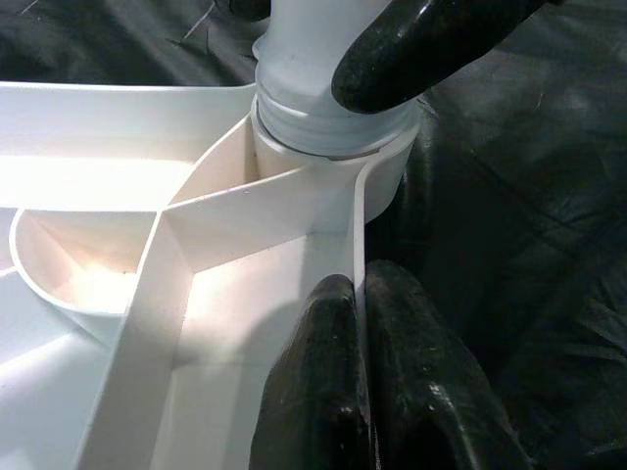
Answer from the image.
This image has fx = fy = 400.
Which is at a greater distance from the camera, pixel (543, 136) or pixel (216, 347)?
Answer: pixel (543, 136)
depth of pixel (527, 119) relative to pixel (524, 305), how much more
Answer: around 5.7 cm
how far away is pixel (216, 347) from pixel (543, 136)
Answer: around 17.1 cm
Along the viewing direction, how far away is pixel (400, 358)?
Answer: around 6.2 cm
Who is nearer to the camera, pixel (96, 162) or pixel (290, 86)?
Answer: pixel (290, 86)
